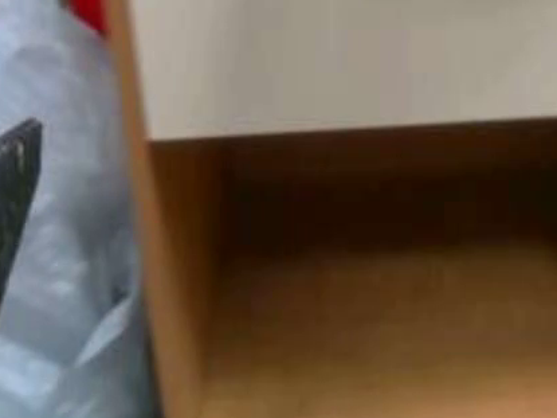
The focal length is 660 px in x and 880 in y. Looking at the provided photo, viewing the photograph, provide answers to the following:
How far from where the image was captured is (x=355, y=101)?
336 millimetres

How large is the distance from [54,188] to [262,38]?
199 millimetres

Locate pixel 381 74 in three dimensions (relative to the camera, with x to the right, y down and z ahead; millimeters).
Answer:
(52, -51, 328)

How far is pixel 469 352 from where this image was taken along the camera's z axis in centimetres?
53.3

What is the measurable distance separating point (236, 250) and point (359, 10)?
13.60 inches

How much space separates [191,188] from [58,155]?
0.314ft

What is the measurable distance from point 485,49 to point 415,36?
0.04 metres

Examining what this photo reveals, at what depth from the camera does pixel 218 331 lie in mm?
561

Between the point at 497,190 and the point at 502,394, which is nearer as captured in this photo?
the point at 502,394

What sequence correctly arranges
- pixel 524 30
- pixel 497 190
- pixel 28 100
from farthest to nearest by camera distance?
pixel 497 190 > pixel 28 100 > pixel 524 30

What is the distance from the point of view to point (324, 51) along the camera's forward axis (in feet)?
1.06

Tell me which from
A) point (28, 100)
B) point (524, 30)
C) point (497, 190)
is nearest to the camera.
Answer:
point (524, 30)

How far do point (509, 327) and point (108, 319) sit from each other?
321mm

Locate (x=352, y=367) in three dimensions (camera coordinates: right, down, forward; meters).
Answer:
(0.058, 0.092, 0.529)

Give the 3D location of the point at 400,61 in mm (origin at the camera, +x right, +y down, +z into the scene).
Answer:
(61, -56, 325)

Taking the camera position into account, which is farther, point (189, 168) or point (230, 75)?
point (189, 168)

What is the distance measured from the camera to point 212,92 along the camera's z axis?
13.11 inches

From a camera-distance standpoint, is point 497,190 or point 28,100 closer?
point 28,100

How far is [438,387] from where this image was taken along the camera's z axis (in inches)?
20.17

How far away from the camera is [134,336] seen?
17.57 inches

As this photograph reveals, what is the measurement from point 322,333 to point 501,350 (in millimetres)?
141

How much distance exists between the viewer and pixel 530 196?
25.99 inches

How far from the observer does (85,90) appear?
18.33 inches
